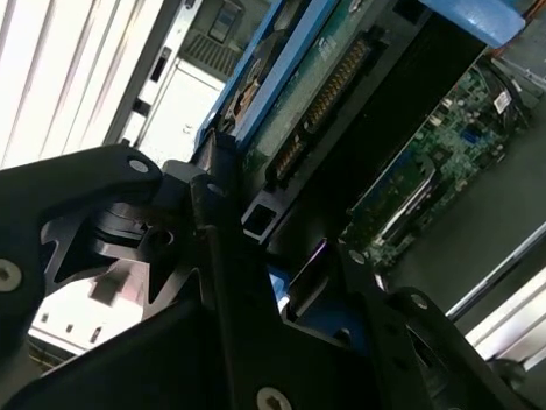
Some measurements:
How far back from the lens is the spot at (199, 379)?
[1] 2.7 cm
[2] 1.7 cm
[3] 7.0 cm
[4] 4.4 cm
[3]
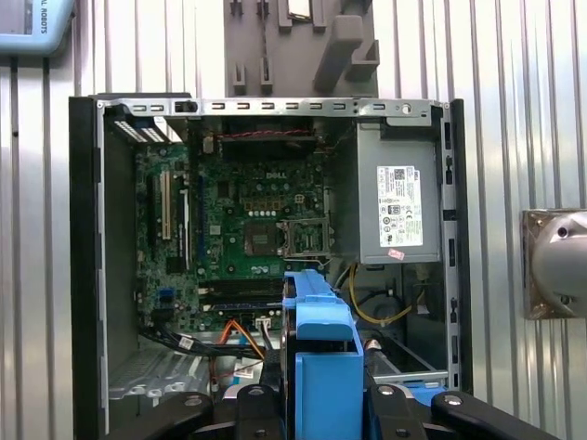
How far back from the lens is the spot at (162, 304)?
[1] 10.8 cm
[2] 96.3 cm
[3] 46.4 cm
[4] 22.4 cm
[3]
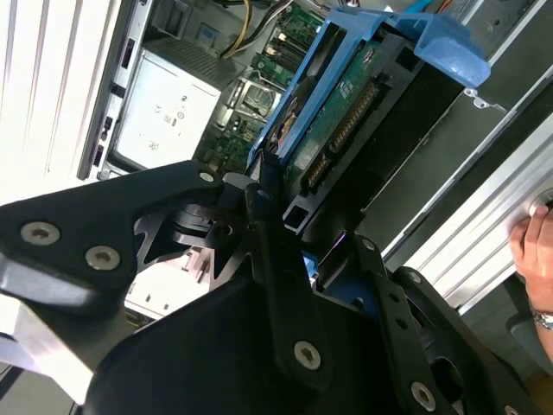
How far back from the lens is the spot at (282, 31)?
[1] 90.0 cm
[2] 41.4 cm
[2]
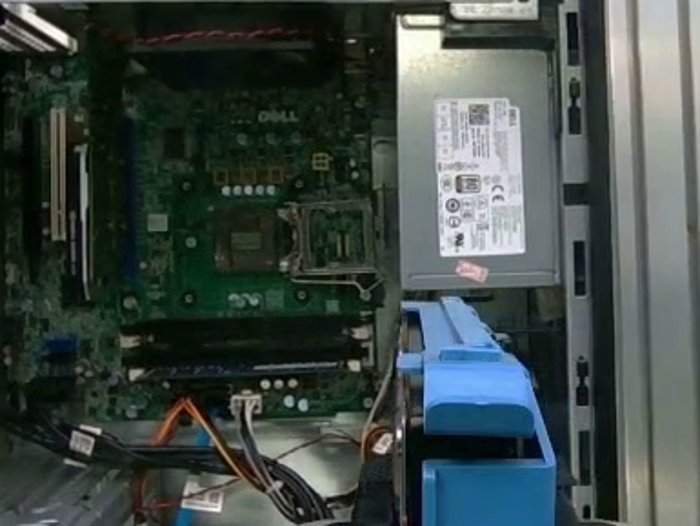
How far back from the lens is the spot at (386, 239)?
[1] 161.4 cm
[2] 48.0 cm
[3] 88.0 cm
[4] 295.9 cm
[2]
